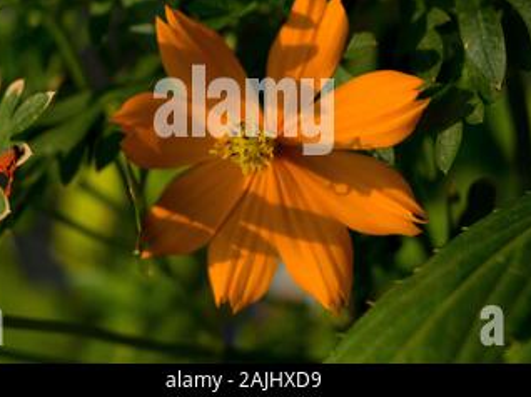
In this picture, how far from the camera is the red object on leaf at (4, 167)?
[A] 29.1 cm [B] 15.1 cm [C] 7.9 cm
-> [A] 29.1 cm
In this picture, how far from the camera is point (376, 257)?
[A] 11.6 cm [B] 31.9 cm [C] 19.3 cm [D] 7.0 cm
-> [B] 31.9 cm
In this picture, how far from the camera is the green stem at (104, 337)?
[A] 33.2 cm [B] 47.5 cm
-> [A] 33.2 cm
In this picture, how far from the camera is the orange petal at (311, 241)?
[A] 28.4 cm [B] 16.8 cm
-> [A] 28.4 cm
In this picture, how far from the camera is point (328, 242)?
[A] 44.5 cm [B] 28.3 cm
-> [B] 28.3 cm
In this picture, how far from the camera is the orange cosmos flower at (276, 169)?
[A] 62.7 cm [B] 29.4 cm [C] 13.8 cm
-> [B] 29.4 cm
